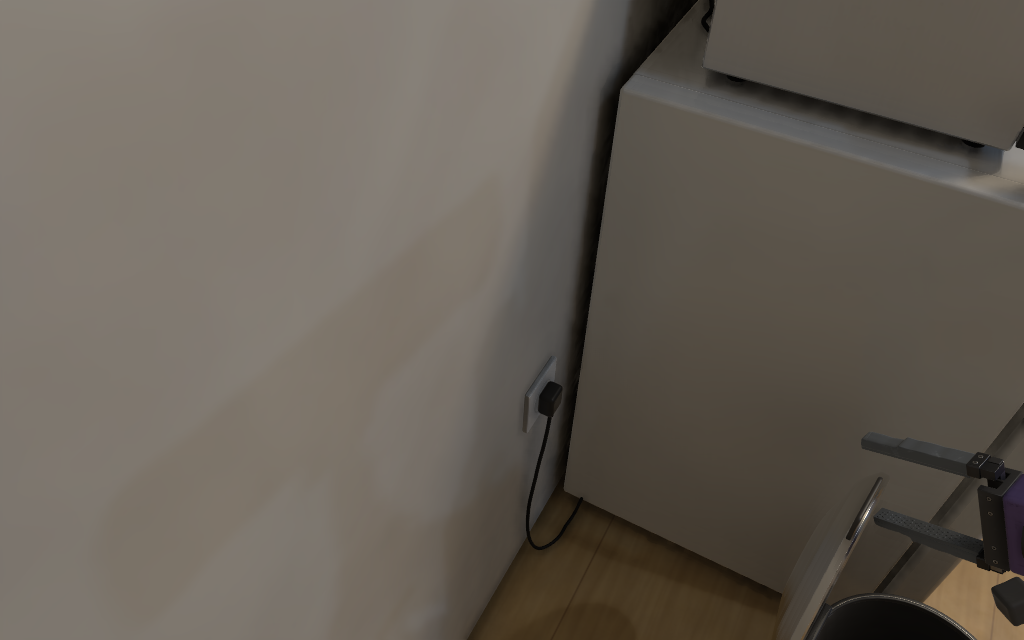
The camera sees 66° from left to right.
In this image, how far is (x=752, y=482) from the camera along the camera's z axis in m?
1.182

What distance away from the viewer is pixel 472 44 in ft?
1.919

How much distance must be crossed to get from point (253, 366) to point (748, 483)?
89.4 cm

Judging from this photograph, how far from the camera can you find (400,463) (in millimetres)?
758

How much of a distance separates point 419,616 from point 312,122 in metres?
0.736

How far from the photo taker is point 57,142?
1.027 ft

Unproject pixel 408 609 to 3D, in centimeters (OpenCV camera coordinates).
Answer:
(-12.4, 34.6, 95.1)

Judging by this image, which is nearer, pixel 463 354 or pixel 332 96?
pixel 332 96

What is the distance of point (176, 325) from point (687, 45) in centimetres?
73.1

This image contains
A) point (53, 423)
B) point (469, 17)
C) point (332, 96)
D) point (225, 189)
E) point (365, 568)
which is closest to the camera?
point (53, 423)

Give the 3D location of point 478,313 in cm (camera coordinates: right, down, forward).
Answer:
(-3.4, -0.7, 79.9)

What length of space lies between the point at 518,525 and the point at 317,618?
25.47 inches

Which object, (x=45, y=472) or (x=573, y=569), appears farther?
(x=573, y=569)

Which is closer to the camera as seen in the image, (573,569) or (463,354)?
(463,354)

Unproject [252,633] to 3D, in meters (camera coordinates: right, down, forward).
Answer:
(-0.200, 0.241, 0.613)

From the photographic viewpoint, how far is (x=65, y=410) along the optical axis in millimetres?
366

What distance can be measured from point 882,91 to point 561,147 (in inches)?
12.72

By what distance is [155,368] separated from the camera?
1.343 feet

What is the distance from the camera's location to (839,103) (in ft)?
2.692

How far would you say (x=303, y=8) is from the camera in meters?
0.410

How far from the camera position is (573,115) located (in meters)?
0.836

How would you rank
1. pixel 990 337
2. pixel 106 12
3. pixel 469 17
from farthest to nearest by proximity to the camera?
pixel 990 337 → pixel 469 17 → pixel 106 12

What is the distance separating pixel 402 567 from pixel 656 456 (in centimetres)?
51.7
